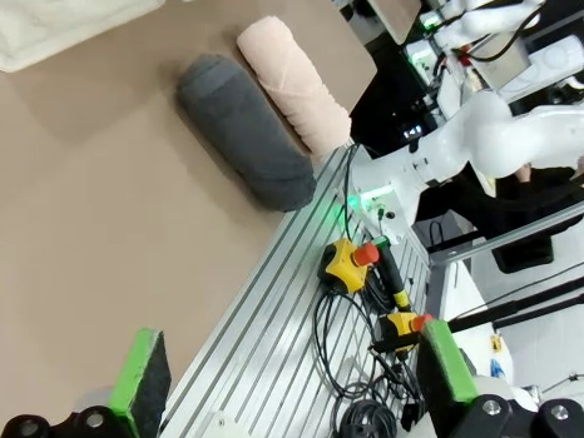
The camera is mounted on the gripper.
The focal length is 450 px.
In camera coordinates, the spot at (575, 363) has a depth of 81 inches.
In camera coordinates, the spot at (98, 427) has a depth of 3 inches.
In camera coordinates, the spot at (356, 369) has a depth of 32 inches.
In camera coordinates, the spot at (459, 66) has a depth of 97 inches.
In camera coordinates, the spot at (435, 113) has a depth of 82 inches.
